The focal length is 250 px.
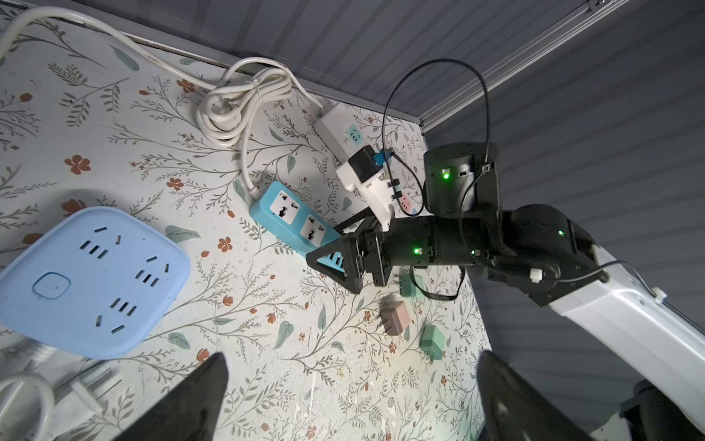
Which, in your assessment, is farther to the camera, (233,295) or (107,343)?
(233,295)

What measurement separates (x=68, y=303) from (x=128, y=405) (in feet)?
0.312

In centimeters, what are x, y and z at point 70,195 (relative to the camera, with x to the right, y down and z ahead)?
(-24.9, -2.0, 22.1)

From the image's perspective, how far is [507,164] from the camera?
68.5cm

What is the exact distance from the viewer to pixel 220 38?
1.222 feet

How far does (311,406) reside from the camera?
1.029ft

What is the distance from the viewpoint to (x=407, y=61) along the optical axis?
1.773ft

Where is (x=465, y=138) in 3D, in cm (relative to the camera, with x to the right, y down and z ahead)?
(33.8, -22.7, 75.6)

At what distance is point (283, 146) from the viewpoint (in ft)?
1.292

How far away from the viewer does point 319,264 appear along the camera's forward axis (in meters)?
0.319

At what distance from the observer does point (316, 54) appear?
1.487 feet

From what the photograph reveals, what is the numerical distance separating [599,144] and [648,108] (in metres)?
0.088

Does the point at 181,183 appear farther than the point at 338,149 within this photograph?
No

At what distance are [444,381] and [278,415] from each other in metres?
0.360

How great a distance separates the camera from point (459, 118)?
76.3cm

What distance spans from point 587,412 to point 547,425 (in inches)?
33.85

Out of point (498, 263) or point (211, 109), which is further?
point (211, 109)

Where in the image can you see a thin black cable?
(439, 61)
